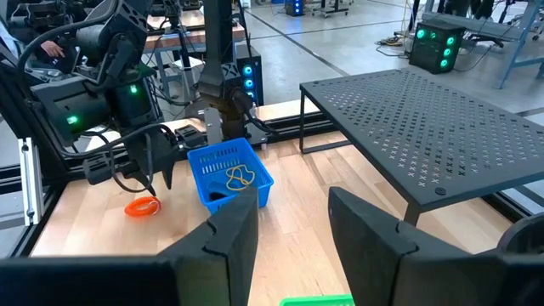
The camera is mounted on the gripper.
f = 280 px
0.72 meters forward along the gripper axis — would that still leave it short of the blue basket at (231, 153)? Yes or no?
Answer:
no
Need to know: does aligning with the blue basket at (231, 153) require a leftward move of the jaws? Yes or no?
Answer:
yes
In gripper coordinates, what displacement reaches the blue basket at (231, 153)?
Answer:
left: 0.089 meters, down: 0.140 meters, forward: 0.412 meters
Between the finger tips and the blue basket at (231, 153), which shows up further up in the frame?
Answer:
the blue basket at (231, 153)
